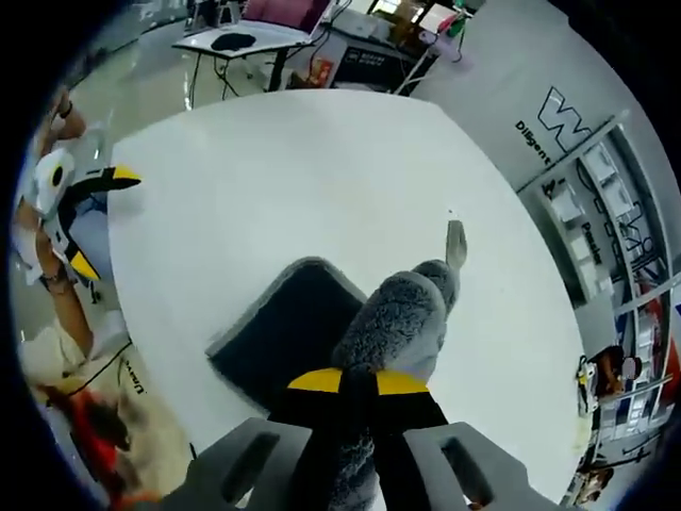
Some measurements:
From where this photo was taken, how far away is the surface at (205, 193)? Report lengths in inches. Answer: 10.0
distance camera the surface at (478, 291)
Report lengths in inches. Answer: 15.4
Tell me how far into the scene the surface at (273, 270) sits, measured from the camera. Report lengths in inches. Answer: 10.2
